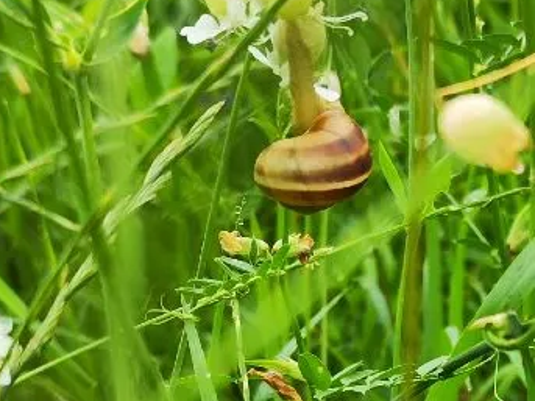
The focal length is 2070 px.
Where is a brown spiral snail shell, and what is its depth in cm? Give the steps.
Pixel: (317, 164)
Endpoints: (262, 191), (365, 138)
Apparent span = sqrt((365 - 262)^2 + (191 - 138)^2) = 116 px
Real span ≈ 1.6 cm
Depth = focal length * real span / apparent span = 2070 * 1.6 / 116 = 28.6 cm
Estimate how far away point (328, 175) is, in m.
0.293
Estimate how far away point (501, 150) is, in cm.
25.8
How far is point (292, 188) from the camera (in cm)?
29.5
